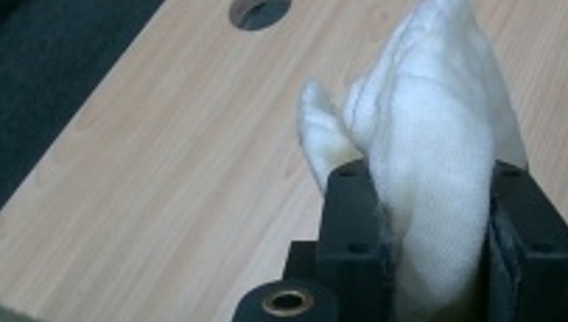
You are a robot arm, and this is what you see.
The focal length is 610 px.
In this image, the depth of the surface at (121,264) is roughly 38.5 cm.
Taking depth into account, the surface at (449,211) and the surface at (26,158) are 148.0 cm apart.
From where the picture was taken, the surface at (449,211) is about 9.2 cm away.
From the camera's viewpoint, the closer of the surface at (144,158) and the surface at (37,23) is the surface at (144,158).
